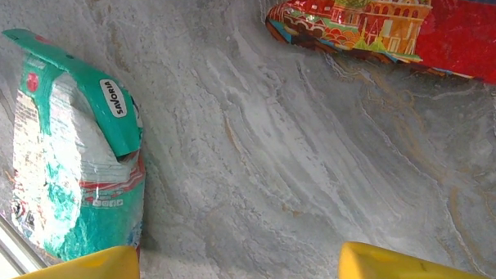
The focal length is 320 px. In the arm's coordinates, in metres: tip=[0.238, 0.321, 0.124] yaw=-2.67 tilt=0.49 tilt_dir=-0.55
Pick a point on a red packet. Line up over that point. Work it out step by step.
Red packet: at (381, 11)
Where the gripper would land: (284, 190)
Error right in the picture: about 0.050 m
Error up in the picture: about 0.089 m
Picture right, in the arm's axes = (cos(yaw), sin(yaw)) = (cos(-2.67), sin(-2.67)) = (-0.891, -0.454)
Picture up, in the arm's axes = (-sin(yaw), cos(yaw)) = (0.454, -0.891)
Move = error right * picture right + error up * picture up = 0.050 * (-0.891, -0.454) + 0.089 * (0.454, -0.891) = (-0.004, -0.102) m
New position = tip + move = (0.238, 0.321) + (-0.004, -0.102) = (0.234, 0.219) m
Length of the move = sqrt((-0.004)^2 + (-0.102)^2) = 0.102 m
Lined up before moving (within 0.02 m)? 0.102 >= 0.02, so no
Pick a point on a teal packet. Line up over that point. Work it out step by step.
Teal packet: at (70, 171)
Where the gripper would land: (284, 190)
Error right in the picture: about -0.110 m
Error up in the picture: about 0.017 m
Picture right, in the arm's axes = (cos(yaw), sin(yaw)) = (cos(-2.67), sin(-2.67)) = (-0.891, -0.454)
Picture up, in the arm's axes = (-sin(yaw), cos(yaw)) = (0.454, -0.891)
Move = error right * picture right + error up * picture up = -0.110 * (-0.891, -0.454) + 0.017 * (0.454, -0.891) = (0.106, 0.035) m
New position = tip + move = (0.238, 0.321) + (0.106, 0.035) = (0.344, 0.356) m
Length of the move = sqrt(0.106^2 + 0.035^2) = 0.112 m
Lined up before moving (within 0.02 m)? 0.112 >= 0.02, so no
